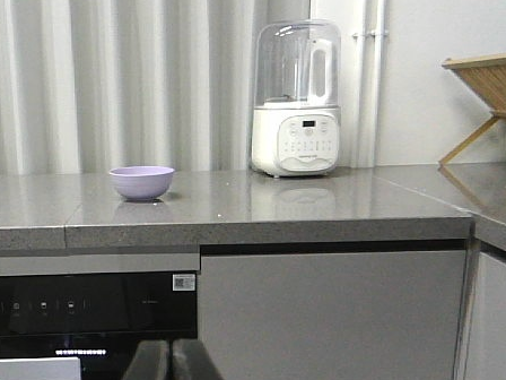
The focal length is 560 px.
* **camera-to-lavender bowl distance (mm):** 1072
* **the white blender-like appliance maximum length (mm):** 357
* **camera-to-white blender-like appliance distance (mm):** 1298
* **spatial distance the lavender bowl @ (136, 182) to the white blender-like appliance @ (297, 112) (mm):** 464
